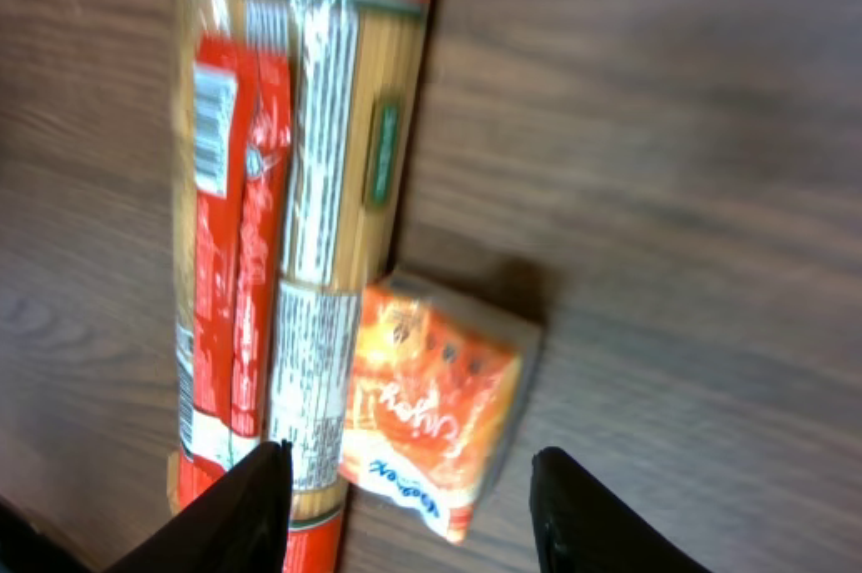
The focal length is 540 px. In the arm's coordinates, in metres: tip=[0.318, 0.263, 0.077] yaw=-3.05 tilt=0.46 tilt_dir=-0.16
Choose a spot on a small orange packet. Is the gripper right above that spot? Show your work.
Small orange packet: pixel (444, 352)
Where the gripper would land: (516, 337)
Offset right in the image ≈ -0.020 m
Offset up in the image ≈ -0.007 m
Image right, in the arm's axes = (cos(yaw), sin(yaw)) = (cos(-3.05), sin(-3.05)) = (-0.996, -0.091)
Image up, in the arm's axes = (-sin(yaw), cos(yaw)) = (0.091, -0.996)
Move = offset right × image right + offset up × image up = -0.020 × (-0.996, -0.091) + (-0.007) × (0.091, -0.996) = (0.019, 0.009) m
Target = tip + move = (0.318, 0.263) + (0.019, 0.009) = (0.337, 0.272) m
Length of the move = √(0.019² + 0.009²) = 0.021 m
Lined up (within 0.02 m)? 0.021 ≥ 0.02, so no
